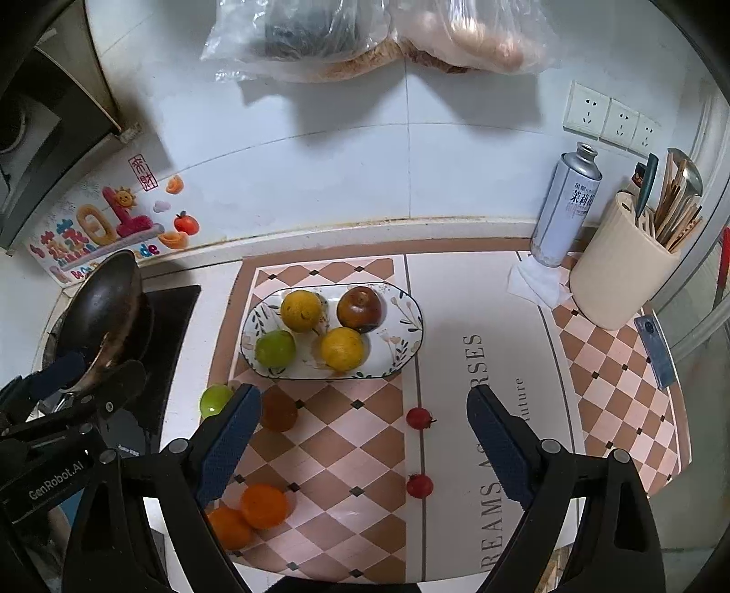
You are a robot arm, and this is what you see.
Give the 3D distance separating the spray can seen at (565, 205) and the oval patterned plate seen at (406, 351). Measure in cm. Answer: 35.5 cm
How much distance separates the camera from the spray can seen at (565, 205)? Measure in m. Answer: 0.347 m
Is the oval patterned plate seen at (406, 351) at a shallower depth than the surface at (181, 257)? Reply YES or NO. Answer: YES
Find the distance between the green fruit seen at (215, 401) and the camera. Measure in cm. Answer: 33.9 cm
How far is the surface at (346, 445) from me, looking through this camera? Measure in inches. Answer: 13.3 in
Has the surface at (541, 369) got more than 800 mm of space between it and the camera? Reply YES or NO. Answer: NO
